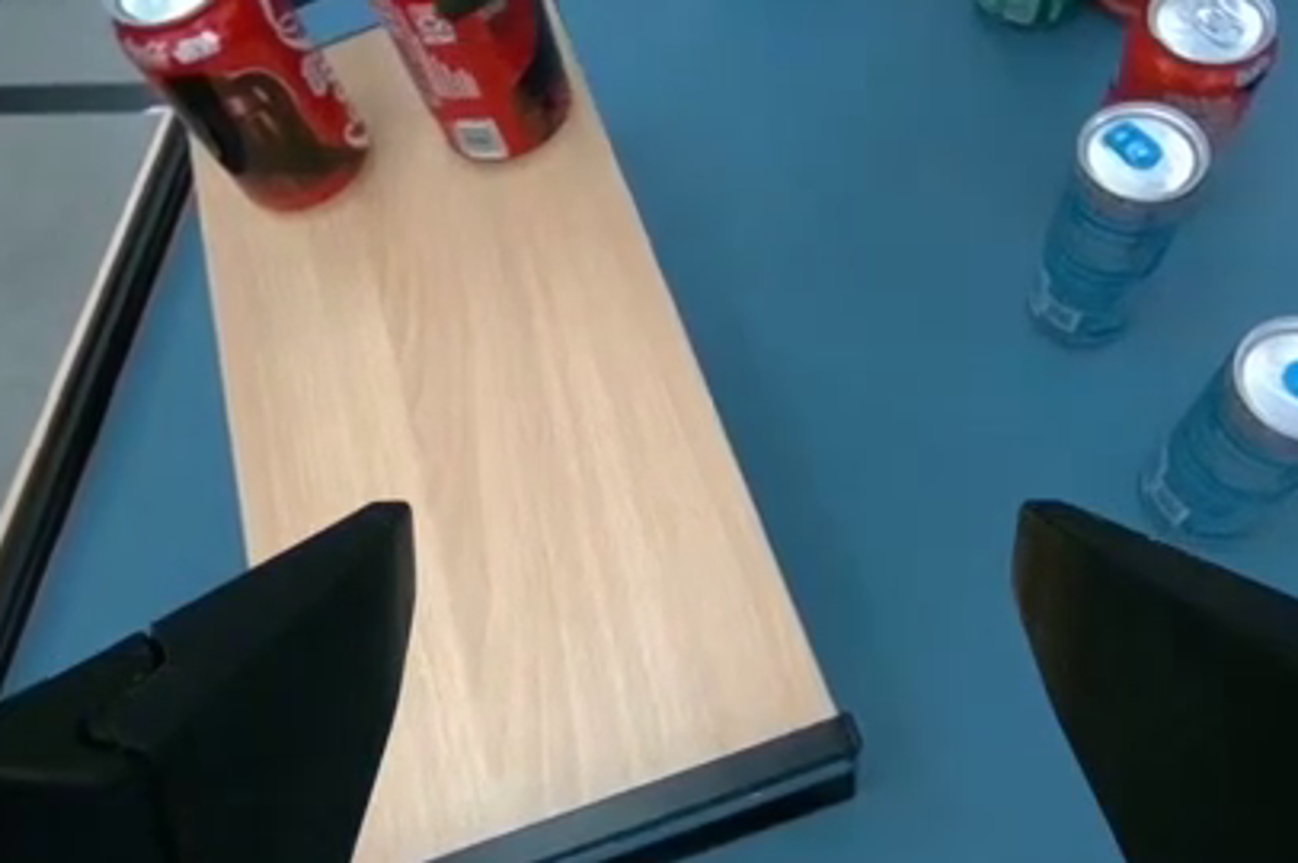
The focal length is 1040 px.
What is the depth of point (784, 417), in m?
0.57
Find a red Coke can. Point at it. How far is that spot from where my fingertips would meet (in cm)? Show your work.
Where the fingertips would meet: pixel (717, 551), depth ~ 11.0 cm
Red Coke can: pixel (1203, 36), depth ~ 47.5 cm
Ahead = object depth - fingertip depth = 47.5 - 11.0 = 36.5 cm
Right of the fingertips ~ 26.0 cm
Down from the fingertips ~ -17.4 cm
Straight-line distance = sqrt(ahead**2 + right**2 + down**2) = sqrt(36.5**2 + 26.0**2 + (-17.4)**2) = 48.1 cm
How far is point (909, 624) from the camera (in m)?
0.53
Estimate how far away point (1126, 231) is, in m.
0.46
